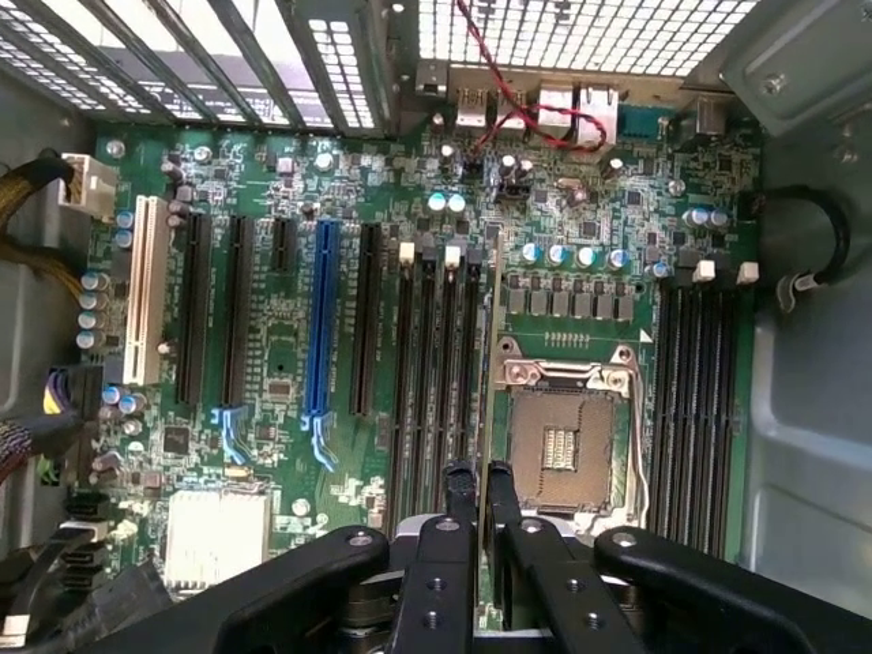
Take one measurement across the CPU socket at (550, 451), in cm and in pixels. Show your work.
Actual size ≈ 4.7 cm
Edge pixels: (511, 450), (611, 454)
Size in the image = √((611 − 511)² + (454 − 450)²) = 100 px
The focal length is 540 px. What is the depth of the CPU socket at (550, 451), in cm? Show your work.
Distance from the camera = focal length × actual size / size in the image = 540 × 4.7 / 100 = 25.4 cm
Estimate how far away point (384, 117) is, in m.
0.235
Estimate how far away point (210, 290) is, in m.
0.253
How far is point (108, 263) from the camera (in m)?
0.253
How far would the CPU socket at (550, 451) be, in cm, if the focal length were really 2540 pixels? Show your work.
Distance from the camera = focal length × actual size / size in the image = 2540 × 4.7 / 100 = 119.4 cm
